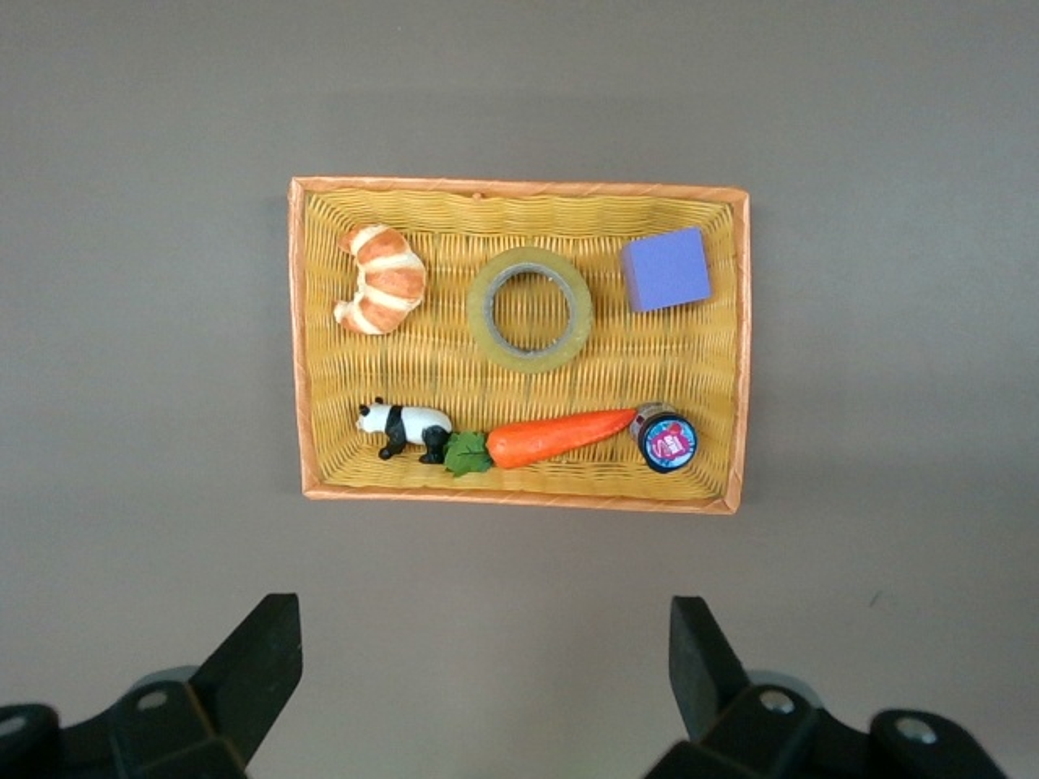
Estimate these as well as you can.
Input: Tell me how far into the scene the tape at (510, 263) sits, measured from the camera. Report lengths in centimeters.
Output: 55.6
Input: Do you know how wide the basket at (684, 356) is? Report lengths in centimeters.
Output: 28.1
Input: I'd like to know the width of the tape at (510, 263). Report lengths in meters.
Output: 0.111
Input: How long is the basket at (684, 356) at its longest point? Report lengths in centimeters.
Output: 39.8
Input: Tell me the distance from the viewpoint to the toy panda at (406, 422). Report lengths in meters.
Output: 0.592
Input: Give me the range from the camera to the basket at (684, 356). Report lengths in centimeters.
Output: 60.2
